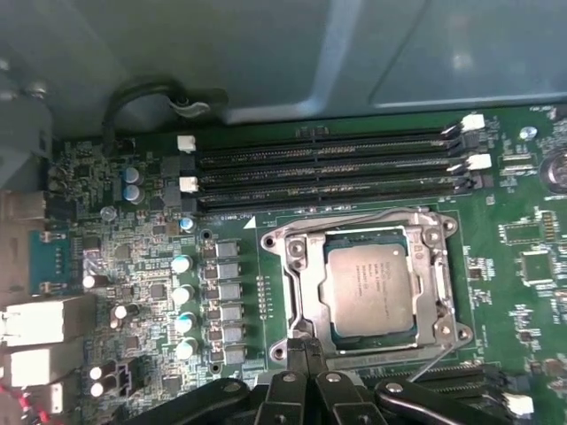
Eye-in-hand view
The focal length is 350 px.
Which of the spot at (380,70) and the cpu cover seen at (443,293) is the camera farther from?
cpu cover seen at (443,293)
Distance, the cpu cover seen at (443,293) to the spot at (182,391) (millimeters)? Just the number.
138
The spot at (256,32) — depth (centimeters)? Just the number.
12.1
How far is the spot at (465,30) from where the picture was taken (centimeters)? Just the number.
12.4
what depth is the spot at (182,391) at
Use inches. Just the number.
6.7
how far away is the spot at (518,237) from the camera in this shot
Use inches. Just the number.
7.3
